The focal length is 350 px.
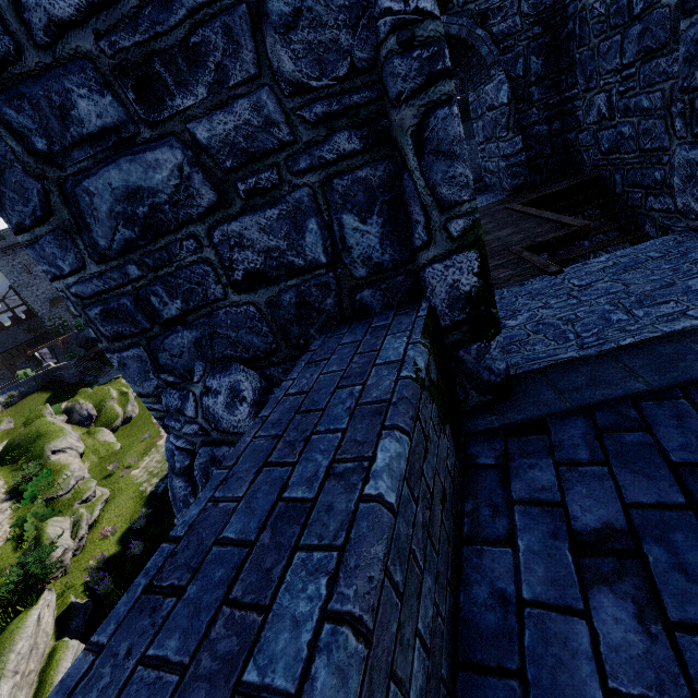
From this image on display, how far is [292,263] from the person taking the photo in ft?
8.94

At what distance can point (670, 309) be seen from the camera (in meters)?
3.09

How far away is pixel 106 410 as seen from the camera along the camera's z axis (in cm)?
2881

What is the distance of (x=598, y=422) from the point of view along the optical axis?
2.44m

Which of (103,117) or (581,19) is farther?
(581,19)

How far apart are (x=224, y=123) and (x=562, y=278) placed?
13.4 ft

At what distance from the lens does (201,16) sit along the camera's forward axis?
2.08 metres

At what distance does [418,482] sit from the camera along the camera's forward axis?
1.58 meters

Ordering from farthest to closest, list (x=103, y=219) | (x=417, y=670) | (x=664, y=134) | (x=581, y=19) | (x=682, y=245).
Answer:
(x=581, y=19) → (x=664, y=134) → (x=682, y=245) → (x=103, y=219) → (x=417, y=670)

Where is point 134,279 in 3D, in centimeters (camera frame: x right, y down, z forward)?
(-175, -56, 284)

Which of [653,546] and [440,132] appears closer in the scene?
[653,546]

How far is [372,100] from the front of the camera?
223 centimetres

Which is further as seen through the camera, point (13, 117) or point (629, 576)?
point (13, 117)

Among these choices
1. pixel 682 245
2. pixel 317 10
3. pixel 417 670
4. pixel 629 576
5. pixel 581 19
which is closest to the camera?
pixel 417 670

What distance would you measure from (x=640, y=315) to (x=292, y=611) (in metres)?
3.69

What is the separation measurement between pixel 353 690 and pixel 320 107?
2.78 metres

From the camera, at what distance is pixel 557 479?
2.20 meters

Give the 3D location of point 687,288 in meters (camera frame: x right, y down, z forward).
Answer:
(3.17, -0.57, 3.27)

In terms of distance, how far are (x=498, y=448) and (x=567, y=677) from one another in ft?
4.24

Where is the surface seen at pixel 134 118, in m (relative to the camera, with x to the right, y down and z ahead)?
(-1.43, -1.54, 2.33)

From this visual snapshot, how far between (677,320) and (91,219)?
15.7ft

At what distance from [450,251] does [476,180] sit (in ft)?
34.9

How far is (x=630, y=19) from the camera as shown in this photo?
6059 millimetres
